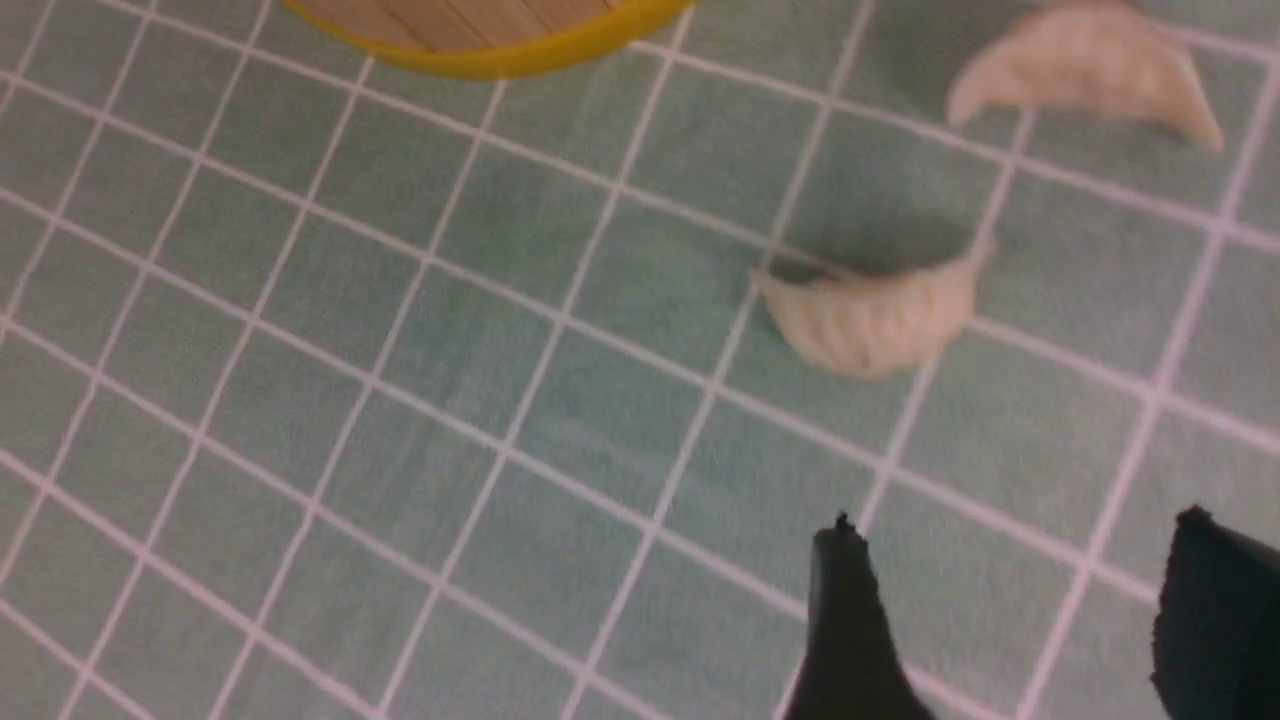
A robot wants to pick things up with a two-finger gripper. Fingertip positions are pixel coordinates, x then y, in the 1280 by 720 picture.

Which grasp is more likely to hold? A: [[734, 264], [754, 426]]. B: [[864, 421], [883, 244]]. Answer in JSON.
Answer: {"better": "B", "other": "slips"}

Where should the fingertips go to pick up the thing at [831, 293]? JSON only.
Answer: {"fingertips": [[862, 250], [872, 420]]}

